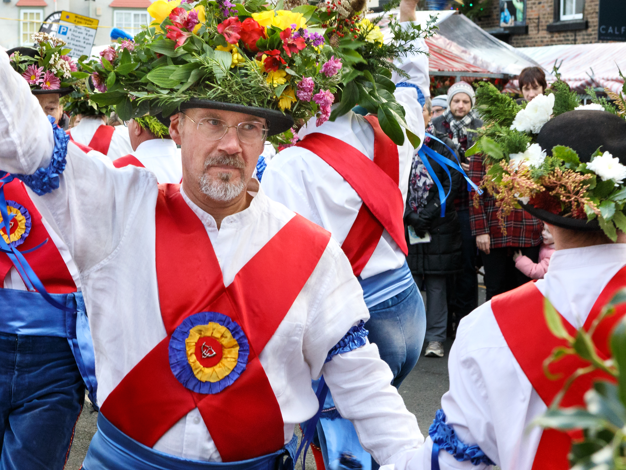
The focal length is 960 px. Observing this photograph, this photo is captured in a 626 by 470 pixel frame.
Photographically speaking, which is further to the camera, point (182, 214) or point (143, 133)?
point (143, 133)

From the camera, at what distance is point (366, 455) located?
12.2ft

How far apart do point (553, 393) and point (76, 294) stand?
2.22m

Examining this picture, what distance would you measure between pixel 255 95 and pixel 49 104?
108 inches

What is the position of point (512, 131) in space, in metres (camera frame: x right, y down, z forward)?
(0.53, -0.28, 2.57)

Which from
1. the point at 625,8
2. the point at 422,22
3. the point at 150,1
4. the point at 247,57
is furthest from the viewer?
the point at 150,1

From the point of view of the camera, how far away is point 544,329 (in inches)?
86.5

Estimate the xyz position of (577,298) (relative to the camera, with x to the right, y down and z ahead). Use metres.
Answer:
(0.61, 0.15, 2.26)

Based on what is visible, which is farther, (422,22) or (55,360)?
(422,22)

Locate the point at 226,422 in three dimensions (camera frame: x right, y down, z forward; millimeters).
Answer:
(-215, 464, 2371)

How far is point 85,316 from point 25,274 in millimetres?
374

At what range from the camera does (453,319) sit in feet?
29.2

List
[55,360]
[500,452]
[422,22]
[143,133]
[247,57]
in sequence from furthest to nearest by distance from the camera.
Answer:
[422,22] > [143,133] > [55,360] > [247,57] > [500,452]

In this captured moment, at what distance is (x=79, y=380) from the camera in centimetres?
375

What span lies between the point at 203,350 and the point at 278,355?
0.67 feet

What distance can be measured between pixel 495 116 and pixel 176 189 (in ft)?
3.04

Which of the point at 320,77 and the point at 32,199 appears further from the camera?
the point at 320,77

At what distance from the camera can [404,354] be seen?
4.00 metres

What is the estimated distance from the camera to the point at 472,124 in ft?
29.1

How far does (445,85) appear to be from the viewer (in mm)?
15047

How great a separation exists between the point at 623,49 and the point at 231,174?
13.8 m

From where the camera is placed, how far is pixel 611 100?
2.78 m

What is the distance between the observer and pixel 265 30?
8.91 ft
